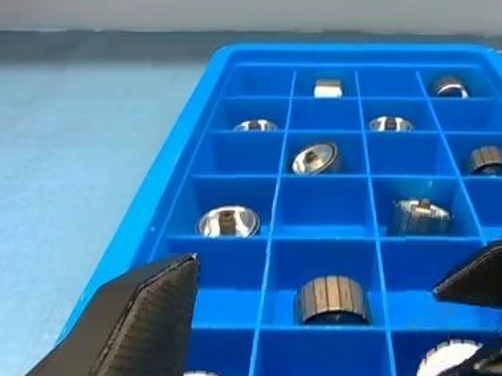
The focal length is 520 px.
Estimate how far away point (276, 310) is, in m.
0.241
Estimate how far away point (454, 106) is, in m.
0.386
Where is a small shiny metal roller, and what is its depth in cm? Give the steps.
Position in the image: (330, 298)
Edges: (296, 300), (367, 300)
Span in pixels = 367 - 296 = 71 px
Real span ≈ 3.1 cm
Depth = focal length · real span / span in pixels = 520 · 3.1 / 71 = 22.7 cm
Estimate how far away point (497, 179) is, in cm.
28.7
